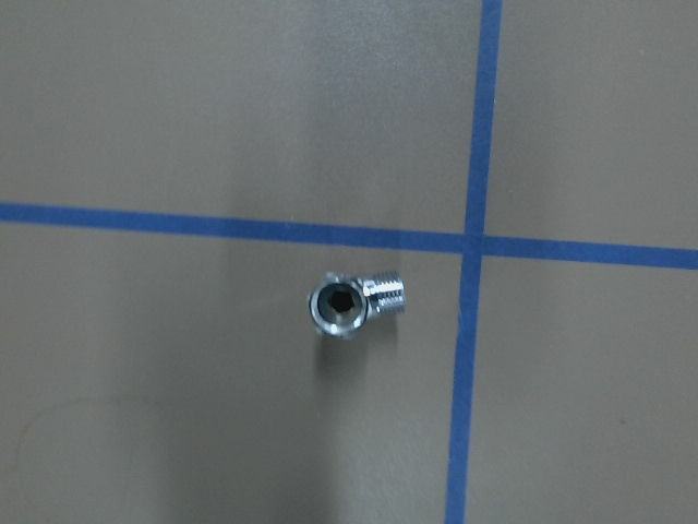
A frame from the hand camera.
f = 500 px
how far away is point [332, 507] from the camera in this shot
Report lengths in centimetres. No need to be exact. 26 centimetres
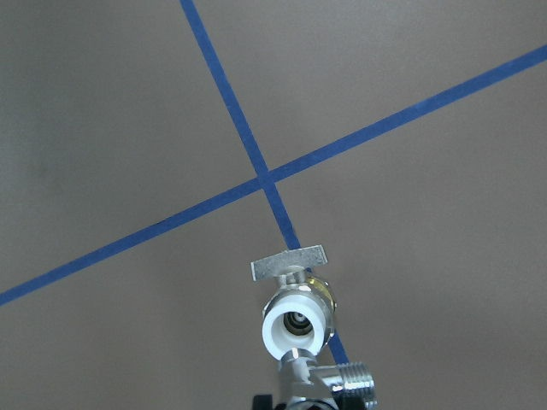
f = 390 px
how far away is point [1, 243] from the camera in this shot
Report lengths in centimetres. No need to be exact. 35 centimetres
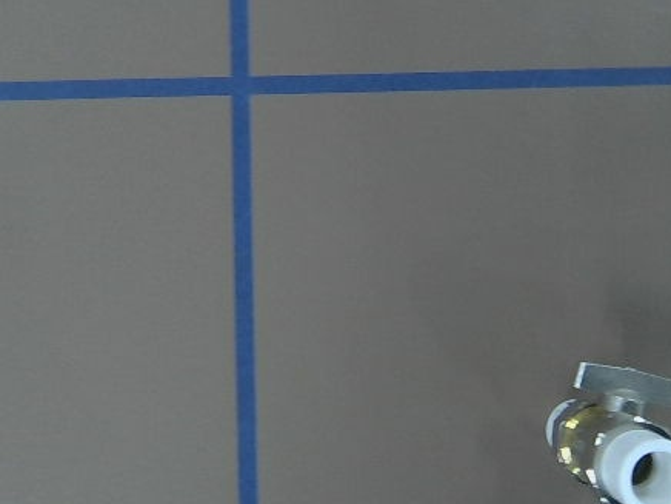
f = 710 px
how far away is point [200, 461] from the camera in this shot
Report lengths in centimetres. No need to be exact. 38 centimetres
